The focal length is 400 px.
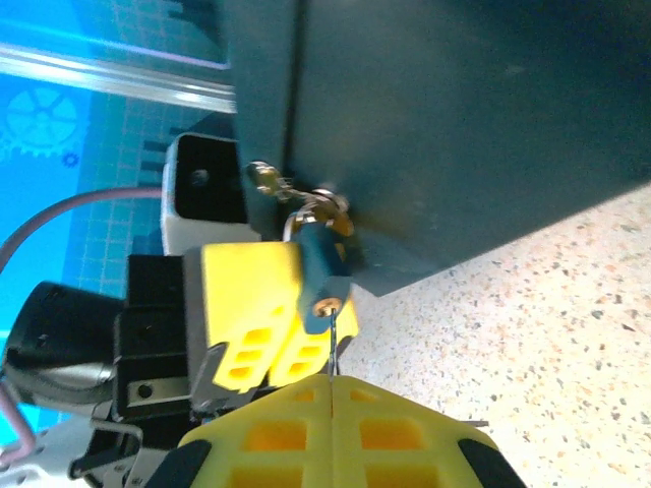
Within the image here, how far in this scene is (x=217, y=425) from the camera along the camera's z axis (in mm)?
69

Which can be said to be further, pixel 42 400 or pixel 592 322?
pixel 42 400

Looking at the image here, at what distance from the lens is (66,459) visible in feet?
0.83

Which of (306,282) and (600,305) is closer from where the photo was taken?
(306,282)

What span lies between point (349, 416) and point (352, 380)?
1.5cm

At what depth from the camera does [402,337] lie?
29.4cm

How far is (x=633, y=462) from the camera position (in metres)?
0.13

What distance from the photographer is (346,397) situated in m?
0.08

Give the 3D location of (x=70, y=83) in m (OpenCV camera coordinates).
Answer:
(-0.504, -0.323, 0.774)

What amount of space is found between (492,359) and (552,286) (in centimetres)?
5.2

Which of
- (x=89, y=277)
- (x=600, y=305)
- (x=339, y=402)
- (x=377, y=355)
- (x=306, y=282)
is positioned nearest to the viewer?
(x=339, y=402)

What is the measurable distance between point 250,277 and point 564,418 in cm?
13.4

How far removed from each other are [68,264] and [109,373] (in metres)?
0.63

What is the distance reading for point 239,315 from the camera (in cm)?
11.9

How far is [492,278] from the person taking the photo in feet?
0.67

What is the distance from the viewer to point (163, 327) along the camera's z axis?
16.8cm

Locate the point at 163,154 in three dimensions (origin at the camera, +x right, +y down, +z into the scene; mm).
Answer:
(-334, -192, 808)
